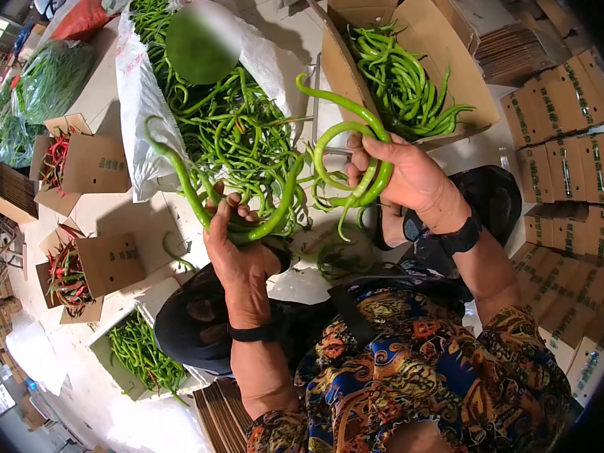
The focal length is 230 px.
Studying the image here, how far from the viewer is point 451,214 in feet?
0.801

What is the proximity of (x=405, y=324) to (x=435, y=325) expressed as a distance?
49mm

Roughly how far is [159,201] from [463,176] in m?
0.903

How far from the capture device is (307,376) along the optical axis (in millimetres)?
356

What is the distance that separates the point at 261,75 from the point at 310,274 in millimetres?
609

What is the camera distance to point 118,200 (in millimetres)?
715

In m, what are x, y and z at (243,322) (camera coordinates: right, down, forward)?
(-0.079, 0.134, 0.293)

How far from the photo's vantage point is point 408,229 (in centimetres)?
54.4

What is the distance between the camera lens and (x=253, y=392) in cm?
28.6

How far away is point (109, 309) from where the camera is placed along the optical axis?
0.823m

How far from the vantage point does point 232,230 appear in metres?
0.302

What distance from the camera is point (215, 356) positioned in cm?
28.9

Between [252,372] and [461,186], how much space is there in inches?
17.92

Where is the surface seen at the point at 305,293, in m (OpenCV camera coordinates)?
(0.010, 0.187, 0.636)

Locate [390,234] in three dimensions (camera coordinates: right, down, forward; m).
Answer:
(0.250, 0.023, 0.622)

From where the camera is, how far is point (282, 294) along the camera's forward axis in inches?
25.26

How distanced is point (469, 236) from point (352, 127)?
0.200m
